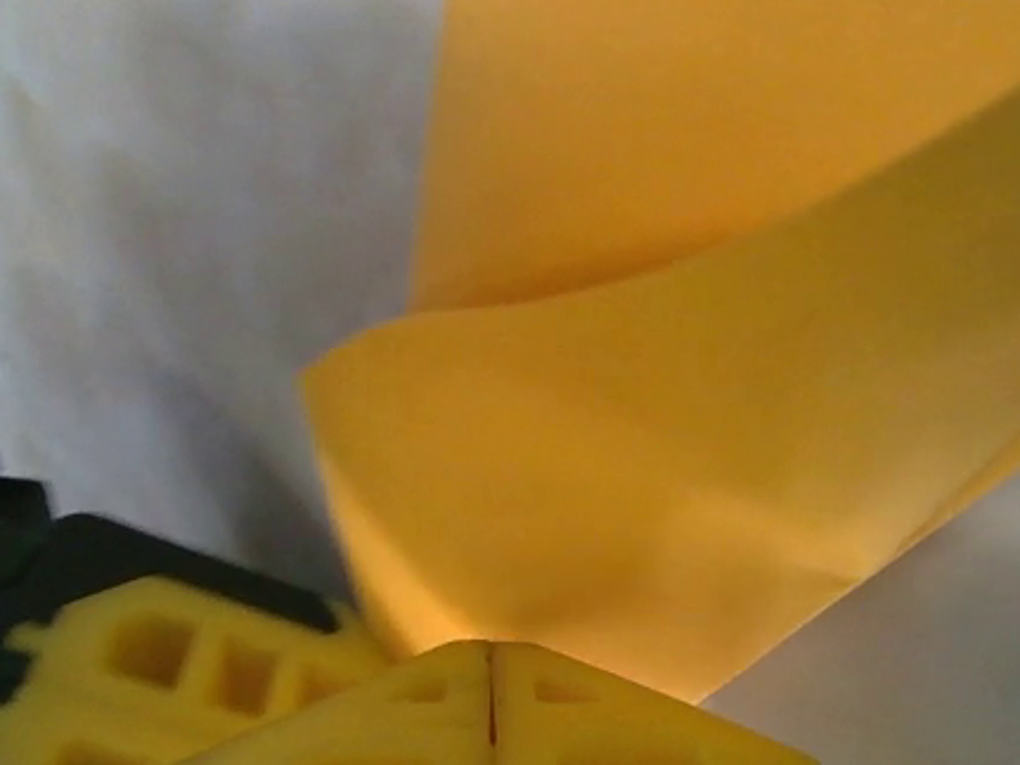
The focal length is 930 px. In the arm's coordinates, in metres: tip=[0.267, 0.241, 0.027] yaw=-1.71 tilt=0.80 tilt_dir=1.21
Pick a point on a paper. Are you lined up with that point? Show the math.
Paper: pixel (789, 117)
Where the gripper would land if it went straight down: (590, 622)
Error right in the picture ≈ 0.019 m
Error up in the picture ≈ 0.056 m
Picture right, in the arm's axes = (cos(yaw), sin(yaw)) = (cos(-1.71), sin(-1.71)) = (-0.139, -0.990)
Picture up, in the arm's axes = (-sin(yaw), cos(yaw)) = (0.990, -0.139)
Move = error right · picture right + error up · picture up = 0.019 · (-0.139, -0.990) + 0.056 · (0.990, -0.139) = (0.053, -0.027) m
Target = tip + move = (0.267, 0.241) + (0.053, -0.027) = (0.320, 0.214) m
Length of the move = √(0.053² + (-0.027)²) = 0.059 m
Lined up (within 0.02 m)? 0.059 ≥ 0.02, so no
